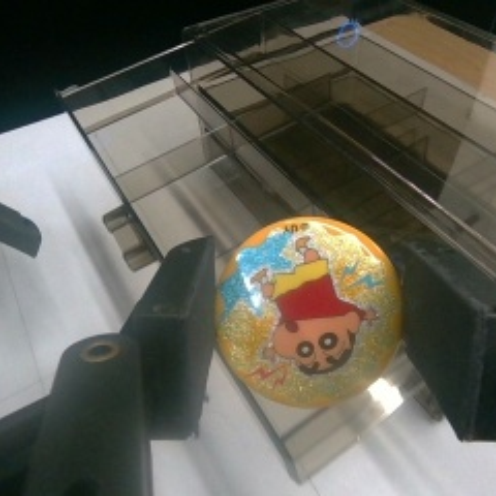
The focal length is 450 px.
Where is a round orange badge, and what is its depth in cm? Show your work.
Position in the image: (308, 298)
Opposite edges: (307, 218), (307, 406)
Size in pixels = 406 - 218 = 188 px
Physical size: about 3.6 cm
Distance from the camera = focal length * physical size / size in pixels = 450 * 3.6 / 188 = 8.6 cm
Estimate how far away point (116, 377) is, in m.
0.061
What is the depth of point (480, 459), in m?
0.198
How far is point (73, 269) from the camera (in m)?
0.282
